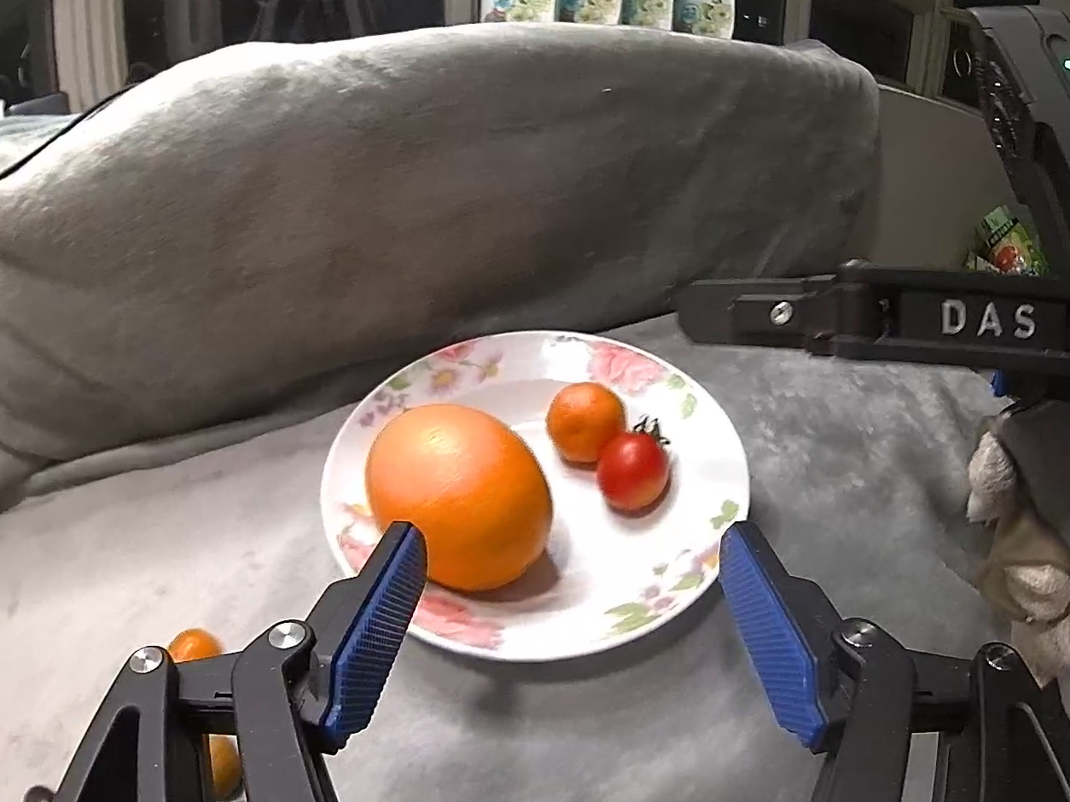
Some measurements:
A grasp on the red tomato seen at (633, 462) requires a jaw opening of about 3.1 cm.
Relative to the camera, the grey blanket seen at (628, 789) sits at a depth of 13.3 cm.
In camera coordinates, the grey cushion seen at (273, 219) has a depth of 20.1 cm.
